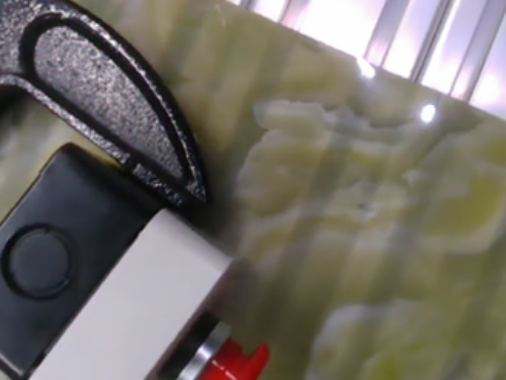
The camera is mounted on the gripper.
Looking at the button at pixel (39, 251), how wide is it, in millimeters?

Somewhere near 22 mm.

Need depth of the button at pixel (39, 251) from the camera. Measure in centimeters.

22 cm or so.

